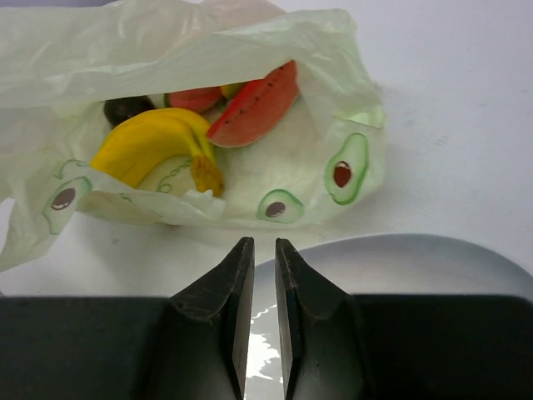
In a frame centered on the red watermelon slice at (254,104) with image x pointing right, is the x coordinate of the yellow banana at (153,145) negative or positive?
Negative
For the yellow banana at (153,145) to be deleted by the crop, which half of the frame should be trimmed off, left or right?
Left
